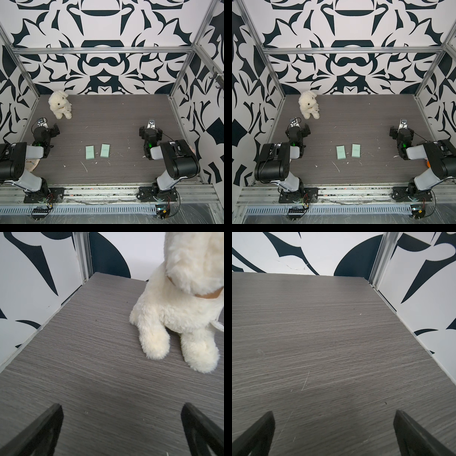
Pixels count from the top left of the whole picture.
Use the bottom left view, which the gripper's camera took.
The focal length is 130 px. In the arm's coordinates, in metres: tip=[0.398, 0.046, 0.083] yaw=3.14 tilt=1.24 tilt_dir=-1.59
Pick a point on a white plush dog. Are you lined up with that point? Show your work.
White plush dog: at (179, 309)
Going straight down, the gripper lands at: (116, 431)
Offset right in the image: about 0.076 m
Offset up in the image: about 0.107 m
Image right, in the arm's axes = (cos(yaw), sin(yaw)) = (cos(3.14), sin(3.14)) = (-1.000, 0.002)
Image up, in the arm's axes = (-sin(yaw), cos(yaw)) = (-0.002, -1.000)
Move = offset right * image right + offset up * image up = 0.076 * (-1.000, 0.002) + 0.107 * (-0.002, -1.000) = (-0.076, -0.107) m
Goal = tip + move = (0.398, 0.046) + (-0.076, -0.107) = (0.322, -0.061) m
Length of the move = sqrt((-0.076)^2 + (-0.107)^2) = 0.131 m
Lined up (within 0.02 m)? 0.131 >= 0.02, so no
